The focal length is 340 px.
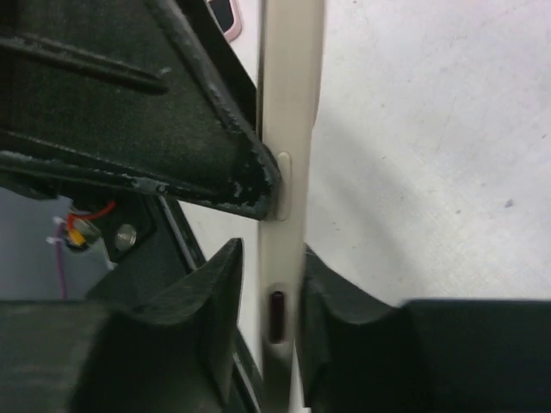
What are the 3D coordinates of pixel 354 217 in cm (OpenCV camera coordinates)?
(6.4, 0.9, 27.0)

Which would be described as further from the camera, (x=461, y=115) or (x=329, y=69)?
(x=329, y=69)

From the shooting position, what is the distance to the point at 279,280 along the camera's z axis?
96mm

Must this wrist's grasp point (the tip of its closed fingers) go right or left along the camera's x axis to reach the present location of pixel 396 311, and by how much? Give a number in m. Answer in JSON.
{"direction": "right", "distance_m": 0.017}

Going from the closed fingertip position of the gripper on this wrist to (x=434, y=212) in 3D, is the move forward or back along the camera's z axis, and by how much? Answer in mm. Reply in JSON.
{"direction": "forward", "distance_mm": 94}

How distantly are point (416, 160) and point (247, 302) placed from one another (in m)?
0.181

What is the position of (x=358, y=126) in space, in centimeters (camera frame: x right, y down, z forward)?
(7.3, -6.7, 29.1)

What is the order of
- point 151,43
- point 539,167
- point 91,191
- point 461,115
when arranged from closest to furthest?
point 151,43, point 539,167, point 461,115, point 91,191

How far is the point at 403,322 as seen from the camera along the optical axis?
1.38 inches

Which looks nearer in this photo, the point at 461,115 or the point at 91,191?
the point at 461,115

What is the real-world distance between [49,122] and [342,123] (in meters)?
0.258

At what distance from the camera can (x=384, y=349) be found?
4.1 centimetres

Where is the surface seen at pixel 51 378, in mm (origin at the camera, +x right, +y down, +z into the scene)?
(-19, 15, 29)

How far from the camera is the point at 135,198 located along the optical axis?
38.6cm

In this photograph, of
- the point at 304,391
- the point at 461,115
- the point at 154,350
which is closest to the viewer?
the point at 154,350

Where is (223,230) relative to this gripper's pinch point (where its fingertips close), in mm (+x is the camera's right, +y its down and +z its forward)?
(-46, 5, 178)

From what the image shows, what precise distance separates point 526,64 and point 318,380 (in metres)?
0.279

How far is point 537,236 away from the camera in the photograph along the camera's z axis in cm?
21.1

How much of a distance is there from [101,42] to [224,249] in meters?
0.082

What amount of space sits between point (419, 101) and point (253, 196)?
9.51 inches

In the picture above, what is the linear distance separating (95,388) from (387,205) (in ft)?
0.825

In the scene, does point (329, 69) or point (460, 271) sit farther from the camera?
point (329, 69)

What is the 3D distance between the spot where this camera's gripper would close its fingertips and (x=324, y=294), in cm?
6.6

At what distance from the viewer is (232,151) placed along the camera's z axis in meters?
0.076

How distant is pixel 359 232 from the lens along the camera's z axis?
264 mm

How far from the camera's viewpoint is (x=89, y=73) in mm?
69

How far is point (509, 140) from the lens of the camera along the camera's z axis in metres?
0.233
